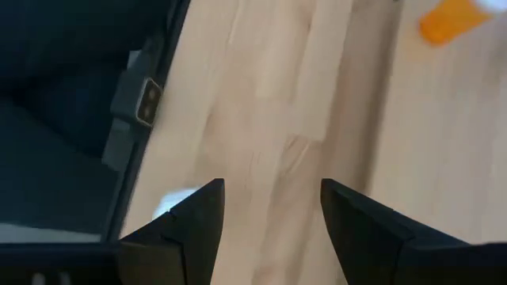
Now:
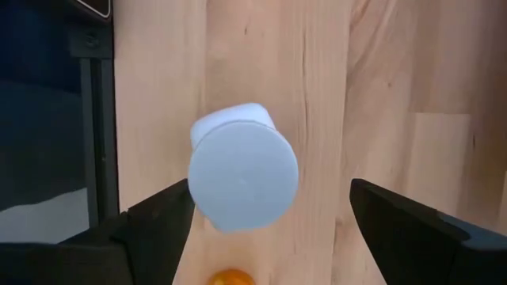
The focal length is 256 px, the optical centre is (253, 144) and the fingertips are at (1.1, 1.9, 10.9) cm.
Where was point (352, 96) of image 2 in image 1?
[278, 189]
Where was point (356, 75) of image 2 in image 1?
[282, 178]
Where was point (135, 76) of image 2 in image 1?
[156, 156]
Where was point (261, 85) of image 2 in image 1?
[225, 173]
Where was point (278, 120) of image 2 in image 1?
[231, 194]
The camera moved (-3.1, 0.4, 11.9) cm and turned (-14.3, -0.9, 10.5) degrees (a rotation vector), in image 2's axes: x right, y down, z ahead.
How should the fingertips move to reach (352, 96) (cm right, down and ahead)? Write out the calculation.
In image 1: (278, 189)
Lens distortion: small
With the camera's turn undone = (278, 189) rotated by (14.3, 0.9, -10.5) degrees = (284, 119)
Disparity in x = 284 - 352 = -68 px
Pixels from centre = 284 - 253 = 31 px
Depth = (focal length * move right - pixels from centre * move ahead) / disparity = (256 * (-3.1) - 31 * 11.9) / (-68) = (-793.6 - 368.9) / (-68) = -1162.5 / (-68) = 17.1 cm
Right of the camera = (x - centre x) * depth / focal length = (352 - 253) * 17.1 / 256 = 6.6 cm
Down from the camera = (y - centre y) * depth / focal length = (96 - 144) * 17.1 / 256 = -3.2 cm
Offset = (right, down, depth) - fingertips = (6.6, -3.2, 17.1) - (1.1, 1.9, 10.9) = (5.5, -5.1, 6.2) cm
Would closing now pinch that exact spot? no
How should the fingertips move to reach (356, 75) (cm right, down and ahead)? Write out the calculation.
In image 1: (282, 178)
Lens distortion: small
With the camera's turn undone = (282, 178) rotated by (14.3, 0.9, -10.5) degrees = (286, 108)
Disparity in x = 286 - 356 = -70 px
Pixels from centre = 286 - 253 = 33 px
Depth = (focal length * move right - pixels from centre * move ahead) / disparity = (256 * (-3.1) - 33 * 11.9) / (-70) = (-793.6 - 392.7) / (-70) = -1186.3 / (-70) = 16.9 cm
Right of the camera = (x - centre x) * depth / focal length = (356 - 253) * 16.9 / 256 = 6.8 cm
Down from the camera = (y - centre y) * depth / focal length = (75 - 144) * 16.9 / 256 = -4.6 cm
Offset = (right, down, depth) - fingertips = (6.8, -4.6, 16.9) - (1.1, 1.9, 10.9) = (5.7, -6.5, 6.0) cm
Would closing now pinch that exact spot? no
